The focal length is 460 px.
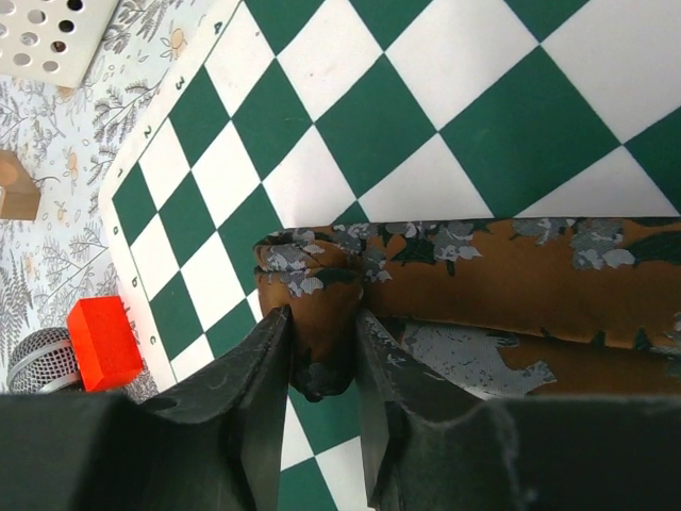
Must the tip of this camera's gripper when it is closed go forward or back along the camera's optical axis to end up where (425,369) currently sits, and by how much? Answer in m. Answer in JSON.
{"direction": "back", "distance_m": 0.055}

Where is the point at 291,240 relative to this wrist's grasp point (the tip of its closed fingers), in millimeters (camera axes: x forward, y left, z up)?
(3, 10, 25)

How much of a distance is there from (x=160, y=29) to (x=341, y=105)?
5.54 inches

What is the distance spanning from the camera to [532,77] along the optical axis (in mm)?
132

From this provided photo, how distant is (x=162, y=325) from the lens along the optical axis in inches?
9.81

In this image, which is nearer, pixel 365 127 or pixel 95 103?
pixel 365 127

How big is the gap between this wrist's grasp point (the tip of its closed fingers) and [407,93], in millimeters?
81

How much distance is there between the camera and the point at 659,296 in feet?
0.34

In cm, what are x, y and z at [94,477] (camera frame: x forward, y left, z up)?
(3.1, 1.7, -1.5)

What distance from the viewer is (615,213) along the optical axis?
120mm

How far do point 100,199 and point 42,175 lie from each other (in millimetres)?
105

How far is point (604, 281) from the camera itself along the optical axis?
0.362ft

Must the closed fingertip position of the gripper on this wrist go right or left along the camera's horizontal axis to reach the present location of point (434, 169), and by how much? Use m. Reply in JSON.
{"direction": "right", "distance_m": 0.037}

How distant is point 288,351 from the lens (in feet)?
0.41

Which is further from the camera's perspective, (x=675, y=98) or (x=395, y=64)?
(x=395, y=64)

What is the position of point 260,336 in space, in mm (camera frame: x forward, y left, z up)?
(113, 20, -20)

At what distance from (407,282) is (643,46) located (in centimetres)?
8.6

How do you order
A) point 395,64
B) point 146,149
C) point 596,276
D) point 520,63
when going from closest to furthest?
1. point 596,276
2. point 520,63
3. point 395,64
4. point 146,149

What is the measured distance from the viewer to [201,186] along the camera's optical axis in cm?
22.5

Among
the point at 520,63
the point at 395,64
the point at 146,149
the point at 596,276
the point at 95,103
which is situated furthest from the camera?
the point at 95,103

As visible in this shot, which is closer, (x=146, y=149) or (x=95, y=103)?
(x=146, y=149)

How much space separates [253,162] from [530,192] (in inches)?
4.66

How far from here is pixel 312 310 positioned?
127 mm

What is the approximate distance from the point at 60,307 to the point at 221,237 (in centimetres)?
19.9

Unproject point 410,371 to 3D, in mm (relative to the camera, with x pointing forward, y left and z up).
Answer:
(92, -14, -23)

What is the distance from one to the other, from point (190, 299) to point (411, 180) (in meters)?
0.14

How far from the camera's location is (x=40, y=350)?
259 mm
